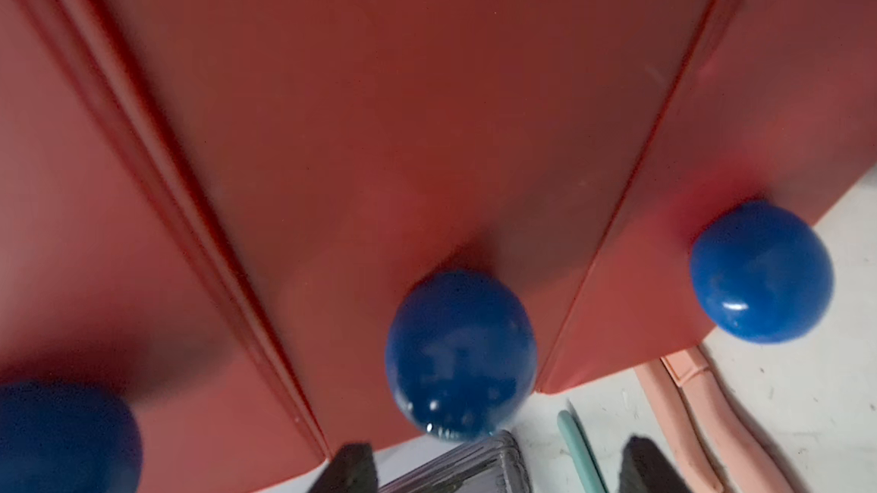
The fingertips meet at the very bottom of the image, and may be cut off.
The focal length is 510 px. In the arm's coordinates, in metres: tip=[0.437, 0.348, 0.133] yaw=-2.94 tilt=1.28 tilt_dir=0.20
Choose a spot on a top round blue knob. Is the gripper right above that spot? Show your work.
Top round blue knob: pixel (759, 255)
Spot straight below the gripper: (493, 470)
Error right in the image ≈ -0.013 m, after correcting for the viewing angle (in raw pixels, the point is right of the landing spot)
Error up in the image ≈ 0.024 m
Image right, in the arm's axes = (cos(yaw), sin(yaw)) = (cos(-2.94), sin(-2.94)) = (-0.980, -0.200)
Image up, in the arm's axes = (-sin(yaw), cos(yaw)) = (0.200, -0.980)
Move = error right × image right + error up × image up = -0.013 × (-0.980, -0.200) + 0.024 × (0.200, -0.980) = (0.018, -0.021) m
Goal = tip + move = (0.437, 0.348) + (0.018, -0.021) = (0.455, 0.327) m
Distance to move = √(0.018² + (-0.021)²) = 0.028 m
Lined up (within 0.02 m)? 0.028 ≥ 0.02, so no
